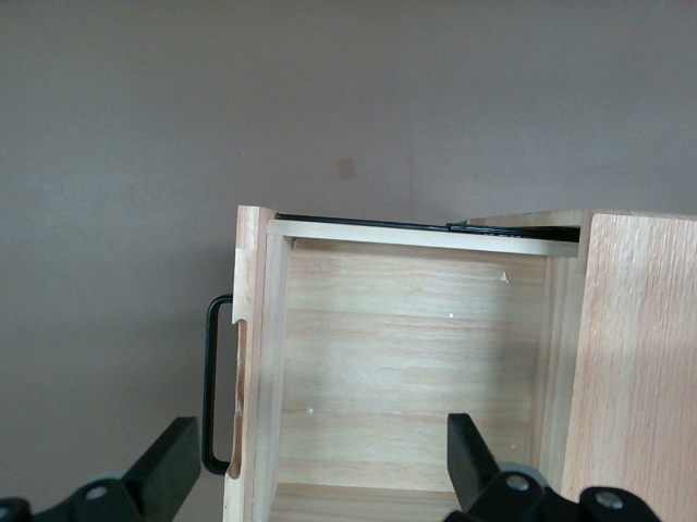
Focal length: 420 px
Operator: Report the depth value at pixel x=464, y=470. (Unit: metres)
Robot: Around 0.125 m
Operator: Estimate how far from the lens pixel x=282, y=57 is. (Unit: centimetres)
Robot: Around 60.8 cm
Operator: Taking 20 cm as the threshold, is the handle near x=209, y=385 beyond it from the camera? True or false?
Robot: True
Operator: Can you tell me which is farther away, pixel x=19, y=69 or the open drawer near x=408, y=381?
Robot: Pixel x=19, y=69
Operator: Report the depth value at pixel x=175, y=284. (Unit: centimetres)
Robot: Around 63.3 cm
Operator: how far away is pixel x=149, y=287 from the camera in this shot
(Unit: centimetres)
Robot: Around 63.3 cm
